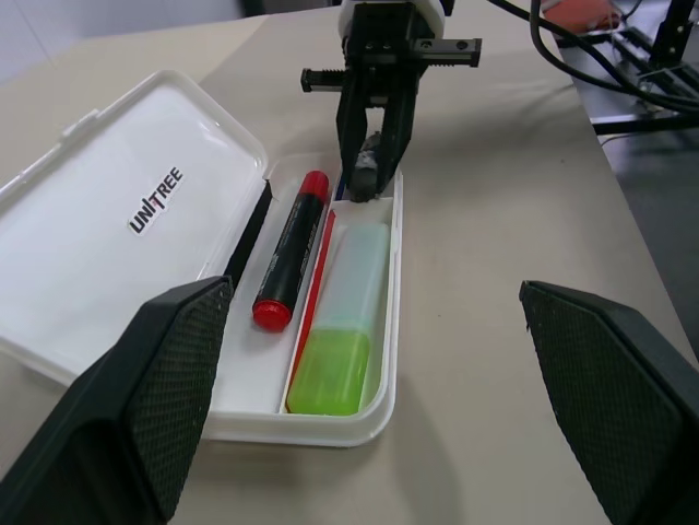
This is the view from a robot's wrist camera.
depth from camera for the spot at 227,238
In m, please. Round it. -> about 0.22 meters
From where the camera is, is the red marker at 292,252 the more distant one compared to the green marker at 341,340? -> yes
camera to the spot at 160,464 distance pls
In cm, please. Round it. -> about 6 centimeters
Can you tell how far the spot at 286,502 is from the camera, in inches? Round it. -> about 5 inches
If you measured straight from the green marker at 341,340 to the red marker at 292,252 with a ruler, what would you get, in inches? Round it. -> about 2 inches
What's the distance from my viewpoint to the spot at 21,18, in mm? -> about 728 millimeters
